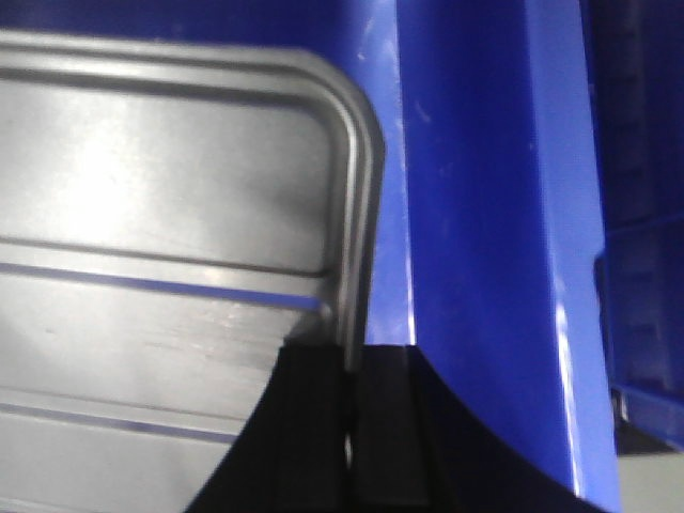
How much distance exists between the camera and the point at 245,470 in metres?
0.073

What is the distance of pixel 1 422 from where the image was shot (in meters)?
0.143

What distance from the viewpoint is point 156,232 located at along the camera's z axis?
118 millimetres

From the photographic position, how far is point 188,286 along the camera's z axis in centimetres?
12.1

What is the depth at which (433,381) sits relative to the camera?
0.096m

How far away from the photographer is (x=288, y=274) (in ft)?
0.376

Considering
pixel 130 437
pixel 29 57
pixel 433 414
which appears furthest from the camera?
pixel 130 437

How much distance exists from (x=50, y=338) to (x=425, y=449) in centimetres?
9.7

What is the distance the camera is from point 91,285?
4.92 inches

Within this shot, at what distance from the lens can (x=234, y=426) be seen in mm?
129

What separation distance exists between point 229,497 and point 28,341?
0.286 feet

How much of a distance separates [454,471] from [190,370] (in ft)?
0.251

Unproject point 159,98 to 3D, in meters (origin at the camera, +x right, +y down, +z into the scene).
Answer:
(-0.038, -0.029, 0.110)

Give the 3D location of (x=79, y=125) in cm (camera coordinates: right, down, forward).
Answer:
(-5.6, -2.4, 11.4)

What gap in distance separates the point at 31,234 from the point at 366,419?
88mm

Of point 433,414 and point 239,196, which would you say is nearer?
point 433,414

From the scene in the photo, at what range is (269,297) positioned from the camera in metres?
0.117

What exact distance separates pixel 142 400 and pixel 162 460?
22 mm

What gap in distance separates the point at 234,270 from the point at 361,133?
4.2 cm

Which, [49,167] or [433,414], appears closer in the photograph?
[433,414]

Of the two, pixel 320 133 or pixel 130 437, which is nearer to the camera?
pixel 320 133

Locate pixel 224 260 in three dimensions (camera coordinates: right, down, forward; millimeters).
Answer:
(-26, 5, 118)

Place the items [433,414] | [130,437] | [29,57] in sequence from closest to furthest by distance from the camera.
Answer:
[433,414] < [29,57] < [130,437]
